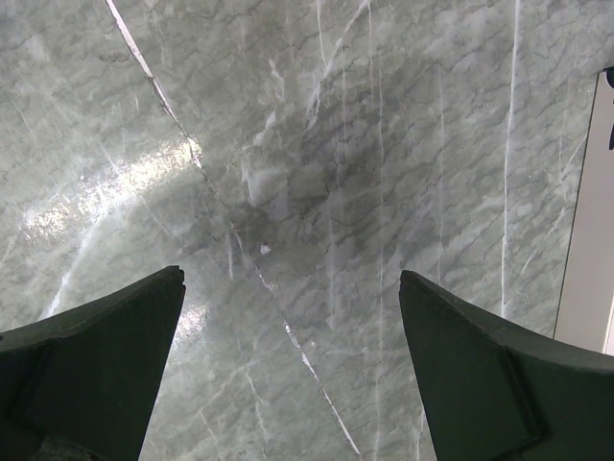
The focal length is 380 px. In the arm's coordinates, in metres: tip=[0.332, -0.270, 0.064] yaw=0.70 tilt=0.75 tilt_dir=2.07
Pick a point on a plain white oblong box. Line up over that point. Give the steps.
Plain white oblong box: pixel (587, 293)
Where the gripper would land: (278, 251)
Offset right in the picture ~ 0.176 m
Offset up in the picture ~ -0.025 m
Picture right, in the arm's axes = (cos(yaw), sin(yaw)) = (cos(0.70), sin(0.70)) = (0.765, 0.644)
Picture up, in the arm's axes = (-sin(yaw), cos(yaw)) = (-0.644, 0.765)
Move = offset right * picture right + offset up * picture up = 0.176 * (0.765, 0.644) + (-0.025) * (-0.644, 0.765) = (0.151, 0.094) m
New position = tip + move = (0.332, -0.270) + (0.151, 0.094) = (0.483, -0.176) m
Distance to move = sqrt(0.151**2 + 0.094**2) = 0.178 m
Already lined up (within 0.02 m)? 0.178 >= 0.02, so no
